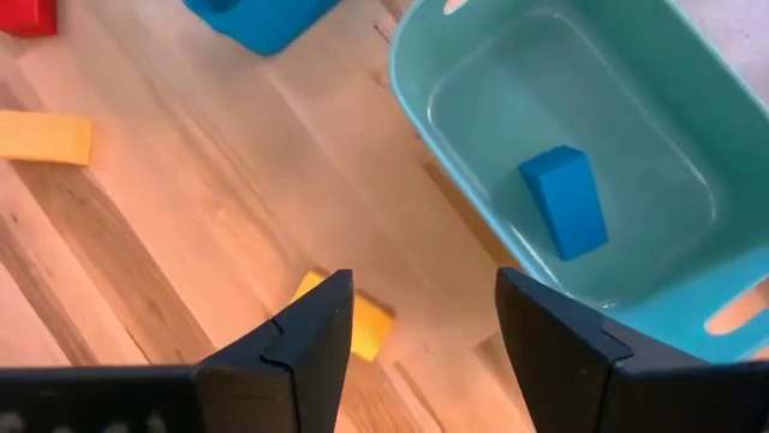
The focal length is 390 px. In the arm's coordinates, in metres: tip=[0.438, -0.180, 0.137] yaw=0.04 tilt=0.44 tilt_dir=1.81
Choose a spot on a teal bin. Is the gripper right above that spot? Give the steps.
Teal bin: pixel (625, 108)
Spot straight below the gripper: (427, 261)
Offset right in the picture ≈ 0.124 m
Offset up in the picture ≈ 0.096 m
Picture right, in the arm's axes = (cos(yaw), sin(yaw)) = (cos(0.04), sin(0.04)) = (0.999, 0.040)
Picture up, in the arm's axes = (-sin(yaw), cos(yaw)) = (-0.040, 0.999)
Move = offset right · picture right + offset up · picture up = 0.124 · (0.999, 0.040) + 0.096 · (-0.040, 0.999) = (0.120, 0.101) m
Target = tip + move = (0.438, -0.180) + (0.120, 0.101) = (0.558, -0.079) m
Distance to move = √(0.120² + 0.101²) = 0.157 m
Lined up (within 0.02 m)? 0.157 ≥ 0.02, so no
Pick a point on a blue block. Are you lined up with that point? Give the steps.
Blue block: pixel (565, 200)
Spot straight below the gripper: (427, 261)
Offset right in the picture ≈ 0.080 m
Offset up in the picture ≈ 0.037 m
Picture right, in the arm's axes = (cos(yaw), sin(yaw)) = (cos(0.04), sin(0.04)) = (0.999, 0.040)
Picture up, in the arm's axes = (-sin(yaw), cos(yaw)) = (-0.040, 0.999)
Move = offset right · picture right + offset up · picture up = 0.080 · (0.999, 0.040) + 0.037 · (-0.040, 0.999) = (0.078, 0.040) m
Target = tip + move = (0.438, -0.180) + (0.078, 0.040) = (0.516, -0.140) m
Distance to move = √(0.078² + 0.040²) = 0.088 m
Lined up (within 0.02 m)? 0.088 ≥ 0.02, so no
